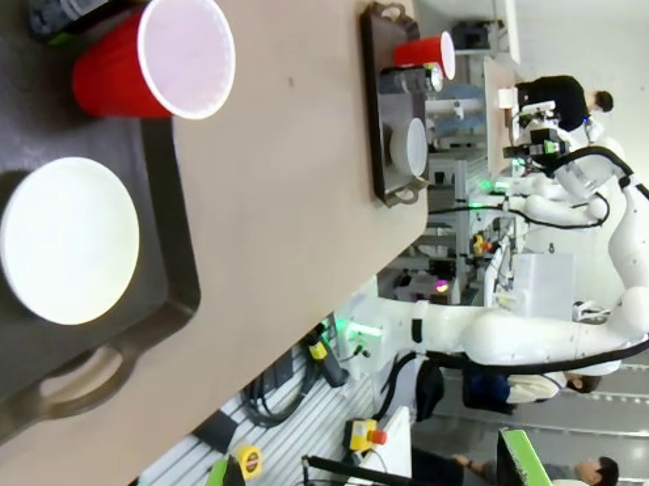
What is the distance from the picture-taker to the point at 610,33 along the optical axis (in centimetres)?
454.6

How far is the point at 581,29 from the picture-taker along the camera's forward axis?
4686 mm

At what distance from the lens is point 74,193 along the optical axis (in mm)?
310

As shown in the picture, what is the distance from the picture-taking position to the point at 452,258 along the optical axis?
2.95 m

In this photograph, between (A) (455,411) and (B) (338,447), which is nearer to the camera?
(B) (338,447)

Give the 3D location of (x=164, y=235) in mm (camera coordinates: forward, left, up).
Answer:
(464, 162, 9)

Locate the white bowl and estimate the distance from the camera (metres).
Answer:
[70,240], 0.311 metres

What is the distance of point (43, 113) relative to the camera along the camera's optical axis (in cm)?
33.1

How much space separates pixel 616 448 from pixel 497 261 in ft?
8.35

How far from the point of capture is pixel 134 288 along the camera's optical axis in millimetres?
446

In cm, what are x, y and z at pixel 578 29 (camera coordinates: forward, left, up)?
(470.5, -297.4, 259.3)

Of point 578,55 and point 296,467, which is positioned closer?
point 296,467

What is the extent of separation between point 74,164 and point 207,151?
25.5cm

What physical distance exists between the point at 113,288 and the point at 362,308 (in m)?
0.99

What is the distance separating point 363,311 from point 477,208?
179.3 cm

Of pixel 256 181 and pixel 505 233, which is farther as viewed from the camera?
pixel 505 233

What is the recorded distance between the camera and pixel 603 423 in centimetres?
387.7

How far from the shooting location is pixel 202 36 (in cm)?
35.7
